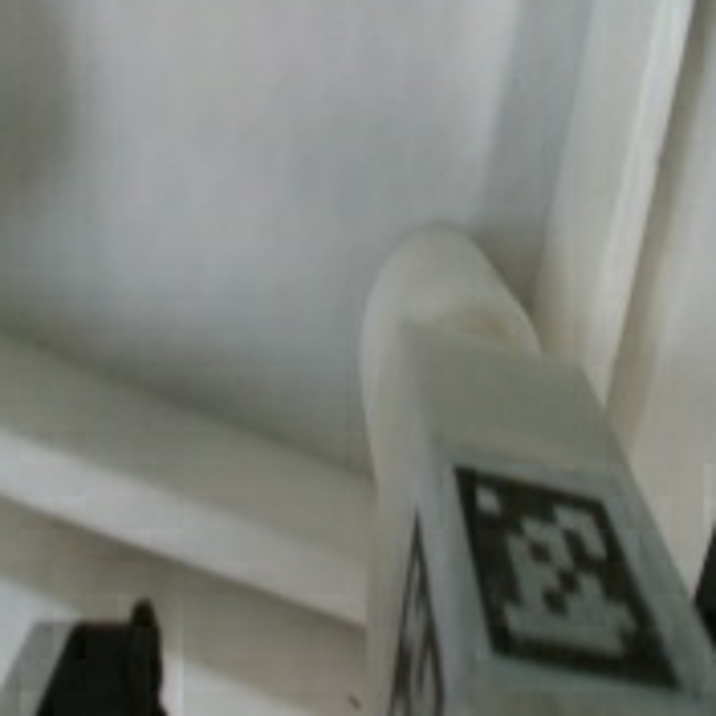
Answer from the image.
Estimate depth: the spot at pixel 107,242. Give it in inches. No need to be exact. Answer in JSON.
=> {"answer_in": 5}
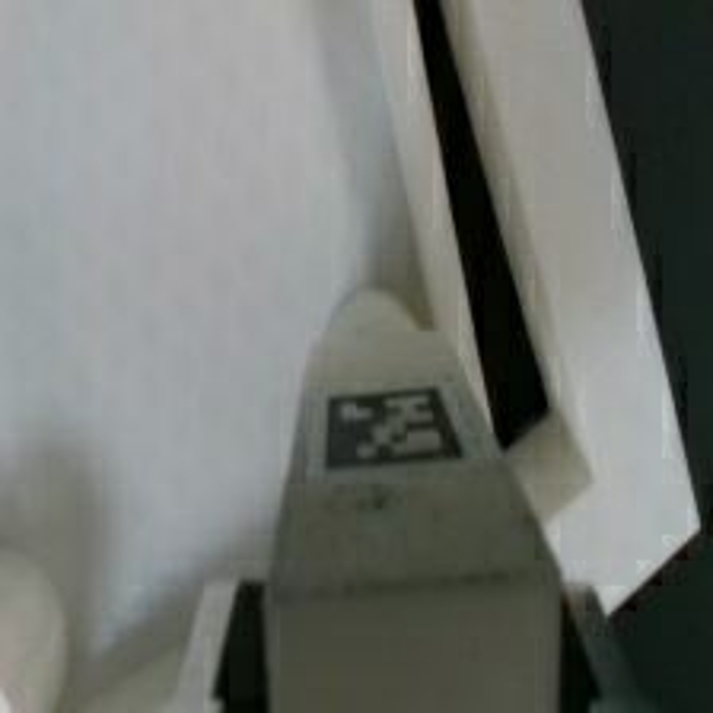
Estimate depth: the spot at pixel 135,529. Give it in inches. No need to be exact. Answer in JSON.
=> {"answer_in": 5}
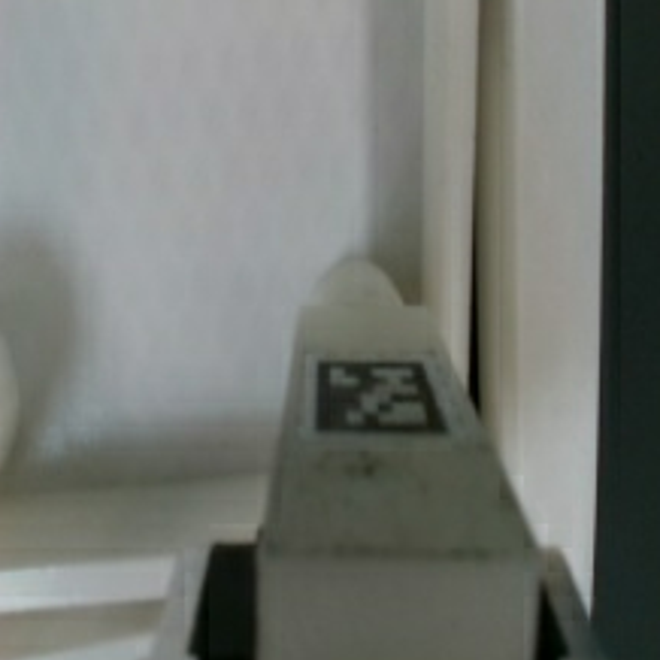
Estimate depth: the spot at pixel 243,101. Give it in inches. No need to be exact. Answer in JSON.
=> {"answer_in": 5}
